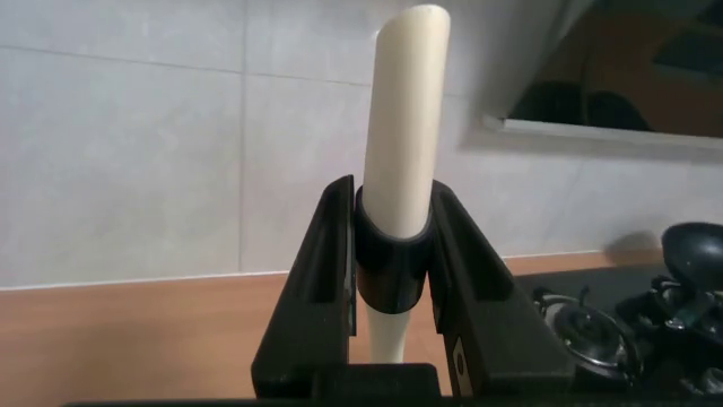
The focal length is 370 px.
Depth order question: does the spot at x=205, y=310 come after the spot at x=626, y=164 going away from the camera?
no
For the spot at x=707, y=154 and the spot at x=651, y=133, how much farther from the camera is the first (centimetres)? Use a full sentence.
The camera's distance to the spot at x=707, y=154 is greater than its distance to the spot at x=651, y=133 by 30.1 cm.
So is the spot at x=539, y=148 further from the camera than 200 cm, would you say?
no
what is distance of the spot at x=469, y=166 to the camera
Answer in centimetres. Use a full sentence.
The camera's distance to the spot at x=469, y=166 comes out to 82.6 cm.
